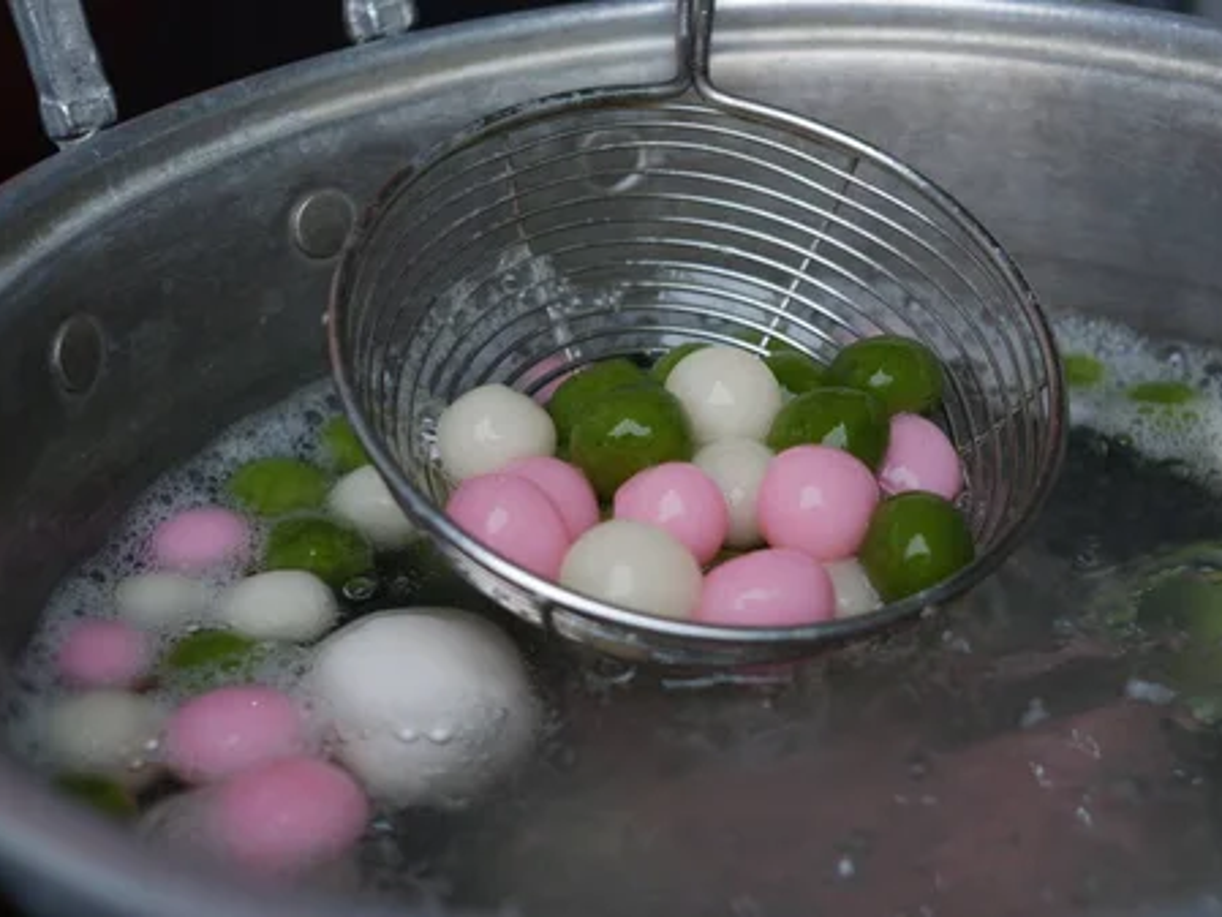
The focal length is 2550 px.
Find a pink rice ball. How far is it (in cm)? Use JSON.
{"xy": [287, 817], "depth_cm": 41.1}
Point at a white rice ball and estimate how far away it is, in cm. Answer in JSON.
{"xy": [425, 703], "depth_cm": 42.8}
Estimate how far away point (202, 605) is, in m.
0.46
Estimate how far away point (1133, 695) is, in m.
0.45
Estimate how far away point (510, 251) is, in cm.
51.2
